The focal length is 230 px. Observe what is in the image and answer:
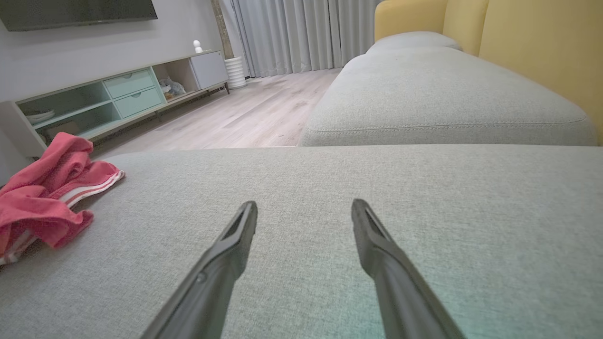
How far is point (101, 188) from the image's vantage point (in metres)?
0.289

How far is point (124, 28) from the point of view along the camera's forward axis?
7.050ft

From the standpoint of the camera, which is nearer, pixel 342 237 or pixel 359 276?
pixel 359 276

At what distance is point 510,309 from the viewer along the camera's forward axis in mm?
105

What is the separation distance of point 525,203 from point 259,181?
0.230m

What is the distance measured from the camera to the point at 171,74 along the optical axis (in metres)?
2.530

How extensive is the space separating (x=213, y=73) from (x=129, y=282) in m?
2.880

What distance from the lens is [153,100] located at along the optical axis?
6.726 feet

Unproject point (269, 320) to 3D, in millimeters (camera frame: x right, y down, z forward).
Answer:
(-17, 82, 120)

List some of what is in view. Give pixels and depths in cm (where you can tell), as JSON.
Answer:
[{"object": "low TV cabinet", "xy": [116, 89], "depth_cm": 177.8}, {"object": "garment", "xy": [44, 198]}, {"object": "wooden floor", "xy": [244, 118], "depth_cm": 192.3}, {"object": "yellow backrest", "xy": [533, 46], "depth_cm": 66.8}]

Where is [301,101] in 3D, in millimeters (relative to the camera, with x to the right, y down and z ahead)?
(-4, -587, 2098)

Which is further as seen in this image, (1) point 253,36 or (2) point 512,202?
(1) point 253,36

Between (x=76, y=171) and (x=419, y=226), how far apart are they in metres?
0.365

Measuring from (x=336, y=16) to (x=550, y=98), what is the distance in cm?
326.8

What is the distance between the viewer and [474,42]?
1231mm

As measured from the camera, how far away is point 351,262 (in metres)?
0.143

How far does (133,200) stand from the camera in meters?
0.268

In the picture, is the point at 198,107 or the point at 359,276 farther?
the point at 198,107
